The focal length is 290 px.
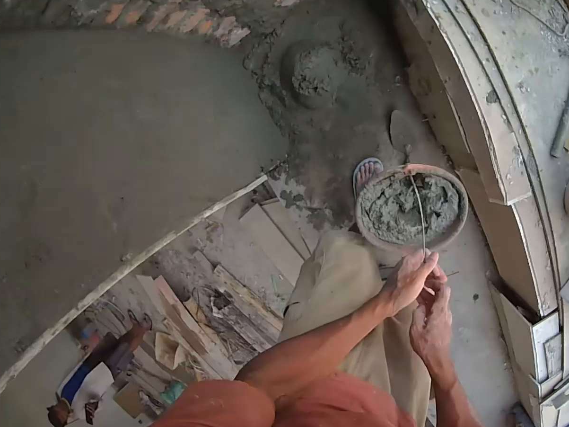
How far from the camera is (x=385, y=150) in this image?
97.4 centimetres

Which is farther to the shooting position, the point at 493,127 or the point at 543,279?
the point at 543,279

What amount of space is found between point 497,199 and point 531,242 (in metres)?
0.170

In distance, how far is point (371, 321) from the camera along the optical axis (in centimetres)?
42.5

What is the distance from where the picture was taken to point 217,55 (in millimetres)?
873

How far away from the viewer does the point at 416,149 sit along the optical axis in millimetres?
934

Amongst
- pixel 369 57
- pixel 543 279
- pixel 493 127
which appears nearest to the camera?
pixel 493 127

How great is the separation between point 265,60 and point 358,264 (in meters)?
0.809

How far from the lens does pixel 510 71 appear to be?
456 millimetres

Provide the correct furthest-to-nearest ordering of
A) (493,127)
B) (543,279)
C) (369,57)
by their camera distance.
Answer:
1. (369,57)
2. (543,279)
3. (493,127)

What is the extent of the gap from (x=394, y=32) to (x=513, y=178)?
63.8cm

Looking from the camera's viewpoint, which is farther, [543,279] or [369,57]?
[369,57]

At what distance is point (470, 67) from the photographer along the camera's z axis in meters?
0.498

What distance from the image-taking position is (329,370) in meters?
0.399

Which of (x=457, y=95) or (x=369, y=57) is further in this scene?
(x=369, y=57)

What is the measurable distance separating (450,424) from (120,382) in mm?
3832

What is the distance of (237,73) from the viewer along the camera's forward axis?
941mm

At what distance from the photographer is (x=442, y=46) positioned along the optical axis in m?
0.522

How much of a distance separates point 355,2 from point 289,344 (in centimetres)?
105.5

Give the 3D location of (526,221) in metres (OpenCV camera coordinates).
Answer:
(0.625, 0.022, 0.570)

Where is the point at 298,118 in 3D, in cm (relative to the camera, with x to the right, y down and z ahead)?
(4.4, -35.2, 104.8)

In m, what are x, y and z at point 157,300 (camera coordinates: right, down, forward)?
(-0.858, 0.556, 1.734)

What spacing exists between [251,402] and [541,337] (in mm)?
991
